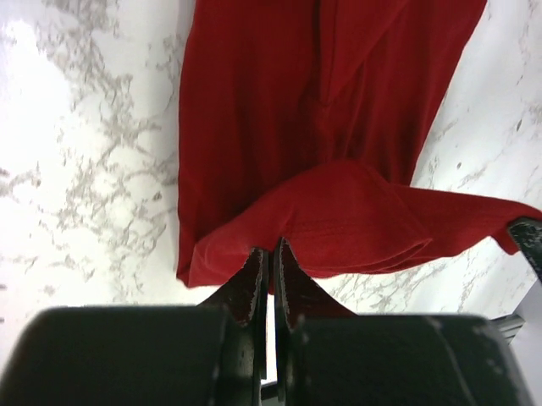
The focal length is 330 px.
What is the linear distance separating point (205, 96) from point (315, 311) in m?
0.196

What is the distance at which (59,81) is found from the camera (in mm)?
185

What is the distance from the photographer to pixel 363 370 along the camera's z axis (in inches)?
1.18

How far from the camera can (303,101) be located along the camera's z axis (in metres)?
0.229

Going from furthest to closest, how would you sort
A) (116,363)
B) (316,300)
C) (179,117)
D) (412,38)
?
1. (412,38)
2. (179,117)
3. (316,300)
4. (116,363)

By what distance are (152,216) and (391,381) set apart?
0.794 ft

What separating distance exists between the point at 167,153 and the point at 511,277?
59.0cm

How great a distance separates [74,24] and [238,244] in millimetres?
153

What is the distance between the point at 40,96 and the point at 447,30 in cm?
27.9

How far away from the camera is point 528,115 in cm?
35.0

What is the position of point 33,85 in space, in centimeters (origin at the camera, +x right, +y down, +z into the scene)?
(-13.4, -6.6, 18.1)

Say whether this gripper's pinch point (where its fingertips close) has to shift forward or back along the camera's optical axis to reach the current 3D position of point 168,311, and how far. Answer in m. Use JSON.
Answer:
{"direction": "back", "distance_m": 0.116}

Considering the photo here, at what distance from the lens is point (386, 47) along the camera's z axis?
234 millimetres

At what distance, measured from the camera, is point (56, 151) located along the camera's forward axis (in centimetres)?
20.2

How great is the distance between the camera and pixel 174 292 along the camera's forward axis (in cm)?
29.4

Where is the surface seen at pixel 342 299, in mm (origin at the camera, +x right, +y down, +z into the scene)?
(80, 114, 397)

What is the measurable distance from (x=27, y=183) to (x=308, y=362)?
0.236m

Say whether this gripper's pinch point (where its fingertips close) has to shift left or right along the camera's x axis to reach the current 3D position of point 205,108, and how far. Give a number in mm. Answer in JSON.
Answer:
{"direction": "left", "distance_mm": 43}

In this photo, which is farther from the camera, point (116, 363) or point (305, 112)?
point (305, 112)

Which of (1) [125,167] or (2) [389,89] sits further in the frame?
(2) [389,89]

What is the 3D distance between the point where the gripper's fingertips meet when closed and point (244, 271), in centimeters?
4.8

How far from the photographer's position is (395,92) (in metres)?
0.260

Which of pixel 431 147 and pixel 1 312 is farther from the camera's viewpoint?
pixel 431 147

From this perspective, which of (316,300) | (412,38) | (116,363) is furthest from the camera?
(412,38)

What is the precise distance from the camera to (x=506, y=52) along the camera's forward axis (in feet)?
0.967

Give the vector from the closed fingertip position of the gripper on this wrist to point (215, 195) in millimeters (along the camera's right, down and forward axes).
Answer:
(-42, -25, 92)

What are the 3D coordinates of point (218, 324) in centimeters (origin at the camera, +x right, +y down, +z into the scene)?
(-0.6, 1.2, 3.4)
